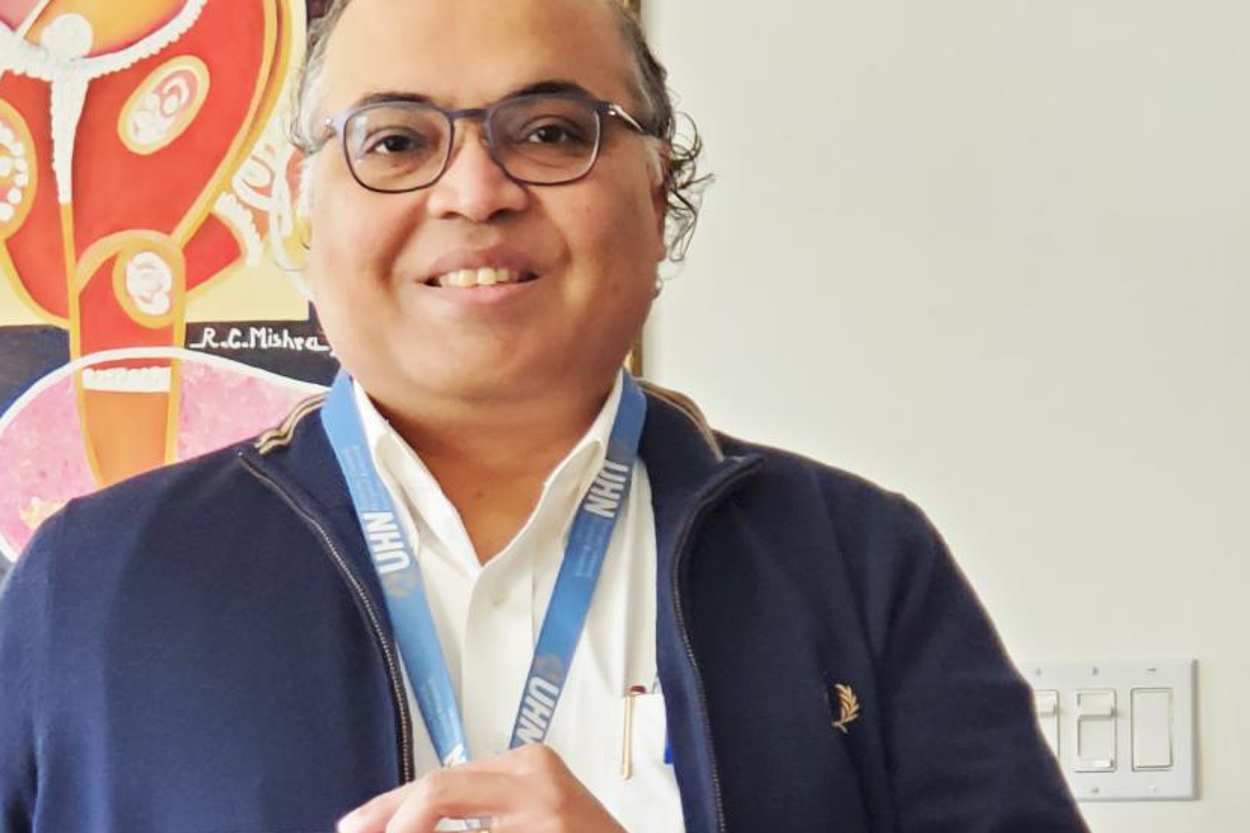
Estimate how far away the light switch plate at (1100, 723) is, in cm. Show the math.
Edges: (1036, 713), (1198, 713)
Real size ≈ 19.8 cm
Size in the image = 1198 - 1036 = 162 px
Focal length ≈ 2020 px
Depth = focal length · real size / size in the image = 2020 · 19.8 / 162 = 246.9 cm
